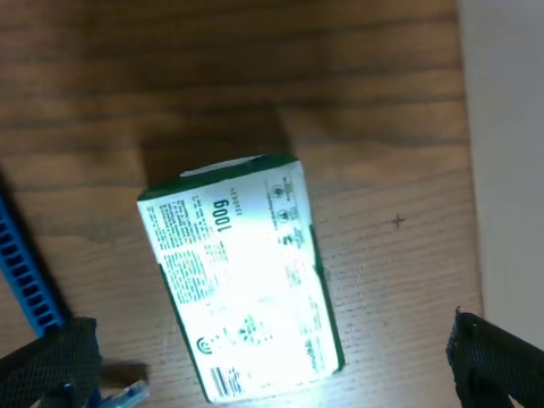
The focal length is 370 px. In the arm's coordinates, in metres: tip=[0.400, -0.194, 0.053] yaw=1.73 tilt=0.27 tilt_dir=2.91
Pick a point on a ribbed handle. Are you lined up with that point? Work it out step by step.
Ribbed handle: at (9, 252)
Where the gripper would land: (254, 282)
Gap right in the picture ~ -0.091 m
Gap up in the picture ~ 0.005 m
Picture right, in the arm's axes = (cos(yaw), sin(yaw)) = (cos(1.73), sin(1.73)) = (-0.159, 0.987)
Picture up, in the arm's axes = (-sin(yaw), cos(yaw)) = (-0.987, -0.159)
Move = gap right * picture right + gap up * picture up = -0.091 * (-0.159, 0.987) + 0.005 * (-0.987, -0.159) = (0.010, -0.091) m
Goal = tip + move = (0.400, -0.194) + (0.010, -0.091) = (0.410, -0.285) m
Distance to move = sqrt(0.010**2 + (-0.091)**2) = 0.092 m
Lined up (within 0.02 m)? 0.092 >= 0.02, so no
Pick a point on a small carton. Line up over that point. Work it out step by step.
Small carton: at (240, 278)
Where the gripper would land: (254, 282)
Gap right in the picture ~ -0.005 m
Gap up in the picture ~ 0.002 m
Picture right, in the arm's axes = (cos(yaw), sin(yaw)) = (cos(1.73), sin(1.73)) = (-0.159, 0.987)
Picture up, in the arm's axes = (-sin(yaw), cos(yaw)) = (-0.987, -0.159)
Move = gap right * picture right + gap up * picture up = -0.005 * (-0.159, 0.987) + 0.002 * (-0.987, -0.159) = (-0.001, -0.005) m
Goal = tip + move = (0.400, -0.194) + (-0.001, -0.005) = (0.399, -0.199) m
Distance to move = sqrt((-0.001)**2 + (-0.005)**2) = 0.005 m
Already lined up (within 0.02 m)? 0.005 < 0.02, so yes
